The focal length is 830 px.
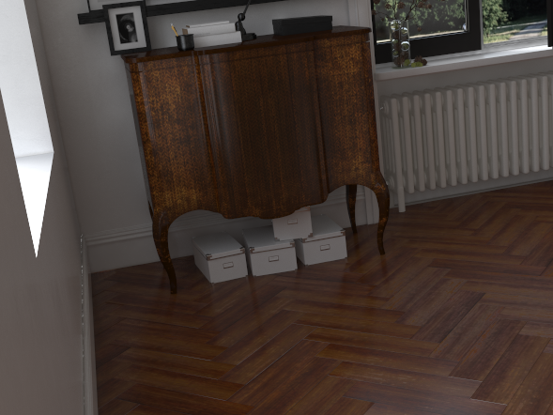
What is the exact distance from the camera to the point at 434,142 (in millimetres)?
5323

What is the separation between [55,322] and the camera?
2.28m

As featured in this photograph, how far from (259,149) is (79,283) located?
1.10m

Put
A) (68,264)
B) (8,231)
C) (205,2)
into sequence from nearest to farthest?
(8,231), (68,264), (205,2)

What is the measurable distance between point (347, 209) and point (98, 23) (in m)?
1.76

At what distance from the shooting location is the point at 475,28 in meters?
5.28

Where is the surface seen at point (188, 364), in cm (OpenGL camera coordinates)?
(-37, -65, -345)

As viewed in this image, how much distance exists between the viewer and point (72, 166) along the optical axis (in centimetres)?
466

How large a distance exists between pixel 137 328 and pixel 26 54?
1.32m

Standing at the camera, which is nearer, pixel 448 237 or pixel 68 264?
pixel 68 264

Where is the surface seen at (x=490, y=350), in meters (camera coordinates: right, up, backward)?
(0.84, -0.56, -3.24)

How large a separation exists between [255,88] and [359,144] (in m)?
0.63

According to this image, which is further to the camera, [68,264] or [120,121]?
[120,121]

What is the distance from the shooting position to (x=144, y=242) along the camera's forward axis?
485cm

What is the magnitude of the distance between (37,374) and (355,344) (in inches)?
77.5

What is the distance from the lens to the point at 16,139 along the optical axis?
141 inches

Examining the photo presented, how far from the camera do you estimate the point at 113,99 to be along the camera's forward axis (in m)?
4.63

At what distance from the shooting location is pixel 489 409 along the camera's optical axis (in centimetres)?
280

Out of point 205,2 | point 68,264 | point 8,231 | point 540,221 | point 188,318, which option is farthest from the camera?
point 540,221

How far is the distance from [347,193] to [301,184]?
73cm

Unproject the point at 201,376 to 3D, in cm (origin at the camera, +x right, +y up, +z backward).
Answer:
(-30, -68, -333)

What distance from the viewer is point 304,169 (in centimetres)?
424

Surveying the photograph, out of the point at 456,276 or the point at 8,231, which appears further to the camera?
the point at 456,276
